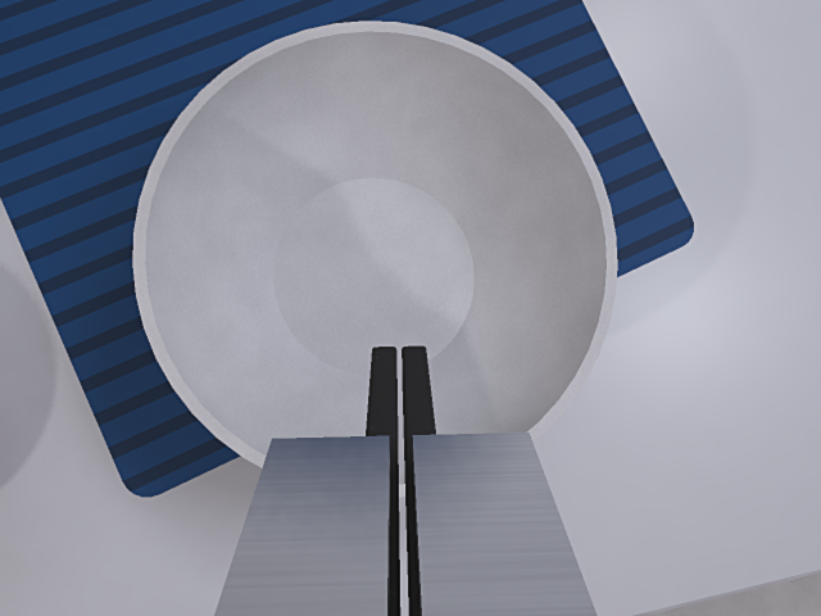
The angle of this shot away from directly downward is 9°.
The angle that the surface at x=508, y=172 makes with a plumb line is 40°.
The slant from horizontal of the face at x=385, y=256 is 0°.
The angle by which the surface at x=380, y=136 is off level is 44°.
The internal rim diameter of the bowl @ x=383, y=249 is 14.9 cm.
